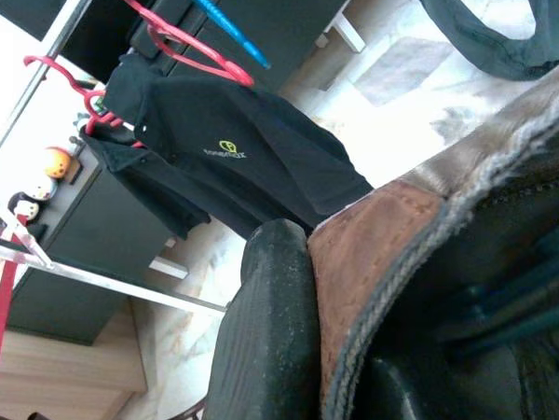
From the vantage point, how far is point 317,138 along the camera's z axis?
0.491 metres

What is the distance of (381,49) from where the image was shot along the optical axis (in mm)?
1264

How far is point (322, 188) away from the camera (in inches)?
20.17

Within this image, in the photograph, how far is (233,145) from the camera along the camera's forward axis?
0.523m

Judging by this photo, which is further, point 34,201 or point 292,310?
point 34,201

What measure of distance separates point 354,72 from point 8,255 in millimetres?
1157

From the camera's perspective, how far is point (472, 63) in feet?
3.017

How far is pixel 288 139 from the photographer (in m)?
0.477

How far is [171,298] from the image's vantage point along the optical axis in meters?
0.680

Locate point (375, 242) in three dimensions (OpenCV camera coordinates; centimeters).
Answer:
(1.8, 0.6, 6.9)

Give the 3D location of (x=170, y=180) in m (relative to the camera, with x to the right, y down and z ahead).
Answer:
(-0.187, -0.052, 0.642)

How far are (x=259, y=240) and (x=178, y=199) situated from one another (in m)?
0.701

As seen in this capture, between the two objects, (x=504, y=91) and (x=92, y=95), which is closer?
(x=92, y=95)

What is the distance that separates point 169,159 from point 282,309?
1.751 ft

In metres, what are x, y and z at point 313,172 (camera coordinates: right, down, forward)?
(0.045, -0.052, 0.501)

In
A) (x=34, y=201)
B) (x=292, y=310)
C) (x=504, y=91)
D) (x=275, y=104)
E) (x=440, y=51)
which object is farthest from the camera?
(x=34, y=201)

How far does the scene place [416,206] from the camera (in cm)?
6.7

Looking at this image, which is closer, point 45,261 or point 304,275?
point 304,275

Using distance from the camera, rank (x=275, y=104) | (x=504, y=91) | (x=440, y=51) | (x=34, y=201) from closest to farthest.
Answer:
(x=275, y=104) → (x=504, y=91) → (x=440, y=51) → (x=34, y=201)

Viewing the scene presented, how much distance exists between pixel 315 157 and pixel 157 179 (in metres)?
0.292

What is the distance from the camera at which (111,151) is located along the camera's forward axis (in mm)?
593

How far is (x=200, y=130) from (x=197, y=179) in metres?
0.111
